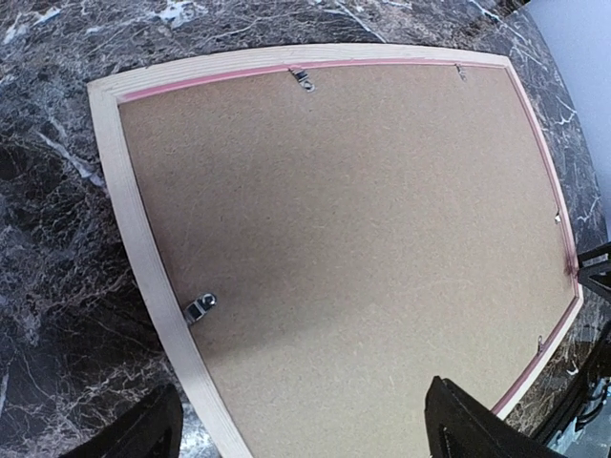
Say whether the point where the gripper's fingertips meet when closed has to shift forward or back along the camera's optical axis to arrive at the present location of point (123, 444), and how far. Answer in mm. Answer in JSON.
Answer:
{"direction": "back", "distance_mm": 35}

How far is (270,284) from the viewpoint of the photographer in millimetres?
164

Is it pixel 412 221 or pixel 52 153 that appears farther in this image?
pixel 412 221

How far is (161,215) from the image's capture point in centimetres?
14.9

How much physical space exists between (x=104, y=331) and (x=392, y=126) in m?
0.218

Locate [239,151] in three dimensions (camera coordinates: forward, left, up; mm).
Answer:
(169, 31, 42)

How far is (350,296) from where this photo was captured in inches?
7.13

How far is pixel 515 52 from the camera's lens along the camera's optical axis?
366 millimetres

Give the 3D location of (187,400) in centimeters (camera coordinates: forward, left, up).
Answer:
(14.7, 5.7, -8.8)

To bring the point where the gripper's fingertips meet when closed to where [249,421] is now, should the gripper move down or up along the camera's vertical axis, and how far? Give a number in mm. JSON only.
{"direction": "down", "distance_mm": 45}

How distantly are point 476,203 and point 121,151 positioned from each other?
251mm

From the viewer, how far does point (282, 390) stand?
0.520 ft

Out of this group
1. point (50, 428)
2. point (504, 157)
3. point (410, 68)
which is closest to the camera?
point (50, 428)

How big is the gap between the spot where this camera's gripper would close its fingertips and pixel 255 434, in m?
0.082

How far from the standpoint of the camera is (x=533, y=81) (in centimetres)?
37.3

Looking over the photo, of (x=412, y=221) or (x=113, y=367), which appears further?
(x=412, y=221)

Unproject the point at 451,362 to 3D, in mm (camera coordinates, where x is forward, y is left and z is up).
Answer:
(205, -111, -95)

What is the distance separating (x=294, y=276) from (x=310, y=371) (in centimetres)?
5.3

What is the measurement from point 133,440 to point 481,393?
0.853 feet

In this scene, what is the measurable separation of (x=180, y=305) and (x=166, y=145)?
0.080 m

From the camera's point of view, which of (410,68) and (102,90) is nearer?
(102,90)

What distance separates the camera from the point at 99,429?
0.128 m

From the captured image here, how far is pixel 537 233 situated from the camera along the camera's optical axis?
0.277 metres

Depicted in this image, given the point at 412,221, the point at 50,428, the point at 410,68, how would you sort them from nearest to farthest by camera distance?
1. the point at 50,428
2. the point at 412,221
3. the point at 410,68

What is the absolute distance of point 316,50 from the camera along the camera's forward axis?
0.200 metres

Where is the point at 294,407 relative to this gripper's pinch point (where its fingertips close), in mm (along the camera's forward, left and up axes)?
(67, 4, -42)

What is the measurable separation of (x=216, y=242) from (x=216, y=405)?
0.267 ft
